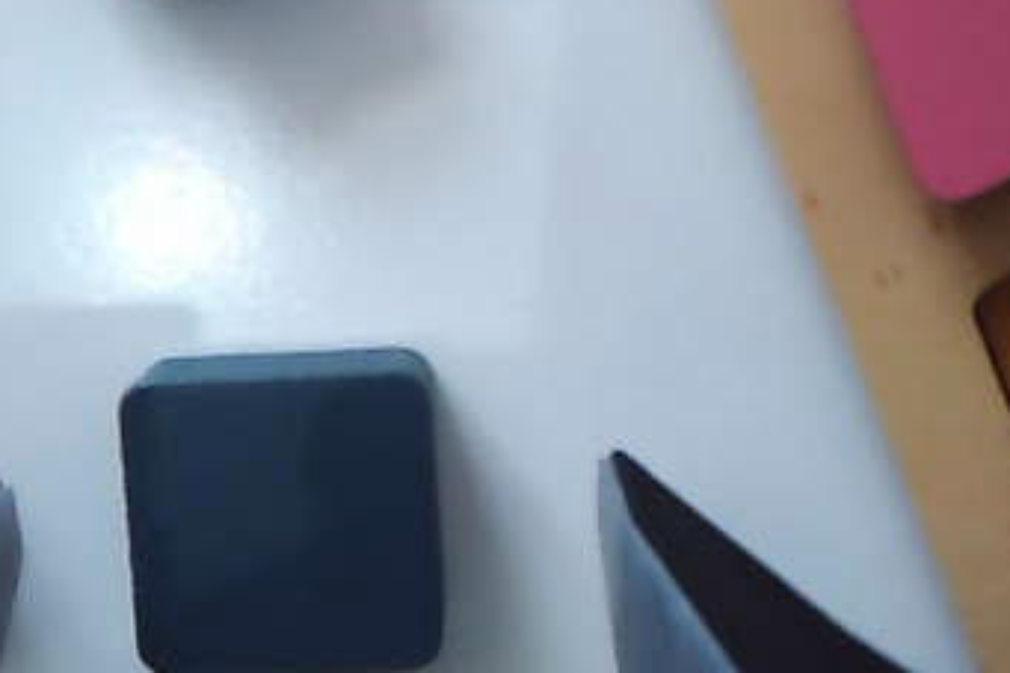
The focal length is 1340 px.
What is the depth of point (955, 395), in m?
0.135
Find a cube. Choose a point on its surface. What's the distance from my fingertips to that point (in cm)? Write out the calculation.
Where the fingertips would meet: at (303, 505), depth ≈ 13.7 cm
Cube: at (279, 469), depth ≈ 13.9 cm
Ahead = object depth - fingertip depth = 13.9 - 13.7 = 0.2 cm
Right of the fingertips ≈ -0.3 cm
Down from the fingertips ≈ -0.3 cm
Straight-line distance = √(ahead² + right² + down²) = √(0.2² + (-0.3)² + (-0.3)²) = 0.5 cm
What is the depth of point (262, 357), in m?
0.147
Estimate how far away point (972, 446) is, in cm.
13.6
